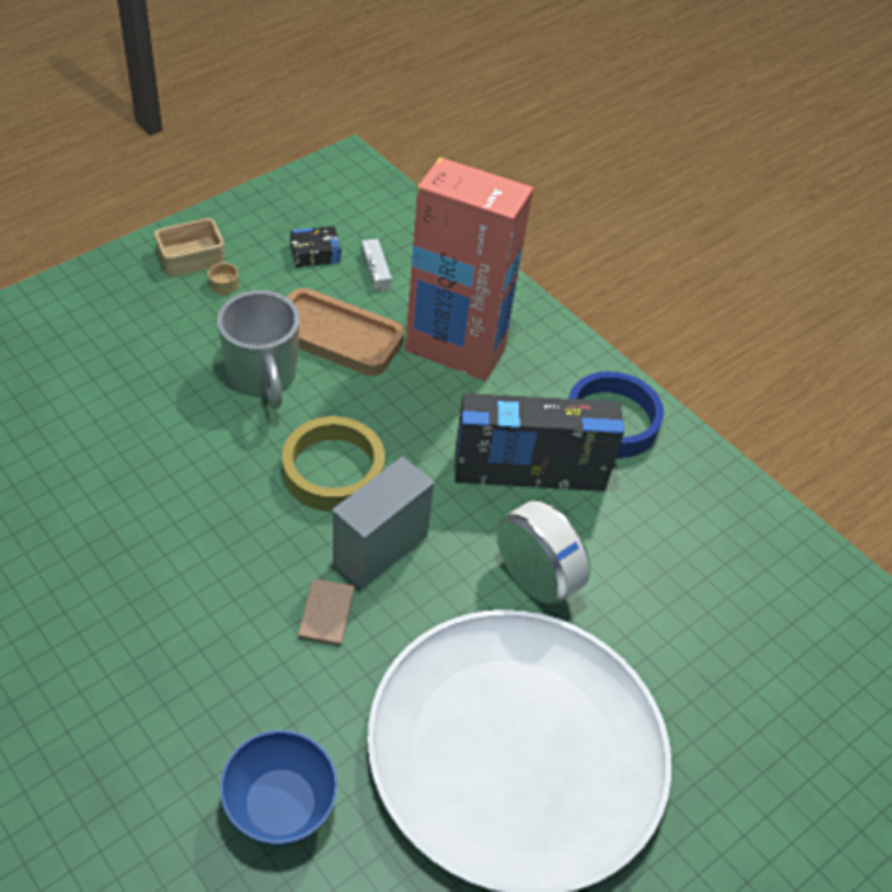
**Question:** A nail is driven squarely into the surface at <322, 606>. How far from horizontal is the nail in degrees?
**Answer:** 90 degrees

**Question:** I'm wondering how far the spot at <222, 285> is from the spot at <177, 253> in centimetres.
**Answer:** 8.3 cm

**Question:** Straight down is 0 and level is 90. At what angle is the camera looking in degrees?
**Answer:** 39 degrees

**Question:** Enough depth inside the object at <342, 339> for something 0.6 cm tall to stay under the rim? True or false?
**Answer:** True

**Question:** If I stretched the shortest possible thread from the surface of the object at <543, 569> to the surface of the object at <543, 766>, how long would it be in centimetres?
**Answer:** 1.3 cm

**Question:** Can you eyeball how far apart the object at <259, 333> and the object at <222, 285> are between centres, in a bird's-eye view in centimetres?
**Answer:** 13.5 cm

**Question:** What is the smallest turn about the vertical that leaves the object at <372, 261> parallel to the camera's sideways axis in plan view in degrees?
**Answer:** 75 degrees

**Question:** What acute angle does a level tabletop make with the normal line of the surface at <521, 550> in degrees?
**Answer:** 0 degrees

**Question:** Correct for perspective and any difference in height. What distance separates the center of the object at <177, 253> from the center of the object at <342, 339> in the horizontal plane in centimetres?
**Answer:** 20.1 cm

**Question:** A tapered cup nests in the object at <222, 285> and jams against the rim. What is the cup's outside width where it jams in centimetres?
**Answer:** 2.9 cm

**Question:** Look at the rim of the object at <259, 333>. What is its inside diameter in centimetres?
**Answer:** 7.0 cm

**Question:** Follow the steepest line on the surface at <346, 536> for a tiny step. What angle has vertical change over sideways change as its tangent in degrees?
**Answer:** 89 degrees

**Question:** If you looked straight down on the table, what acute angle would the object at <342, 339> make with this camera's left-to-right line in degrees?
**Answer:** 25 degrees

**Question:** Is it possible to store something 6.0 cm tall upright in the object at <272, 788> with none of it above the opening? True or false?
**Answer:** False

